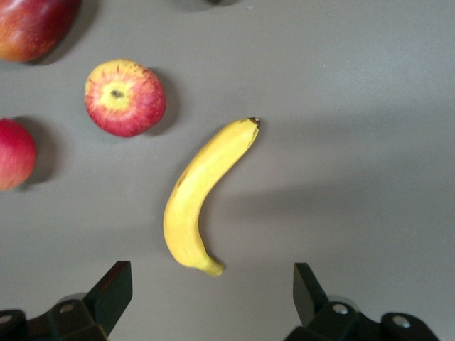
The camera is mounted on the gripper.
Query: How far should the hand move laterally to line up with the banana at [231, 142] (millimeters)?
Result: Best guess: 12 mm to the right.
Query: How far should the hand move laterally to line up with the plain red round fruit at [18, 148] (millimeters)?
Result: Best guess: 203 mm to the left.
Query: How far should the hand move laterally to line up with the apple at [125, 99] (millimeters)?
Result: Best guess: 86 mm to the left.
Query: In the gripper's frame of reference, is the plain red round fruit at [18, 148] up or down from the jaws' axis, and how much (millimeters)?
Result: Shift 77 mm up.
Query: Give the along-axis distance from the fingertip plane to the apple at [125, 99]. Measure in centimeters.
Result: Approx. 9.9 cm.
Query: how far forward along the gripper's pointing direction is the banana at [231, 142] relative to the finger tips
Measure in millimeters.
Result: The banana at [231, 142] is 129 mm ahead.
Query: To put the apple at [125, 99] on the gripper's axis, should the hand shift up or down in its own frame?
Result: Move up.
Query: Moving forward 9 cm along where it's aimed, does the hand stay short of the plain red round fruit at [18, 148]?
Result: yes
